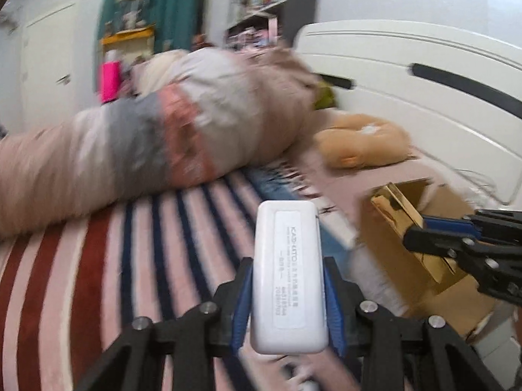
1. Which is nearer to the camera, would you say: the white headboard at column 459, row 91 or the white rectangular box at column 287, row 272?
the white rectangular box
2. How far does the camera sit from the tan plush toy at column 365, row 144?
55.6 cm
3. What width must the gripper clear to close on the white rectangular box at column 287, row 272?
3.3 cm
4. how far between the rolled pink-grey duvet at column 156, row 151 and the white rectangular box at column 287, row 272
50.4 cm
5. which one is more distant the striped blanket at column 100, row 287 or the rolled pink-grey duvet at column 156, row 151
the rolled pink-grey duvet
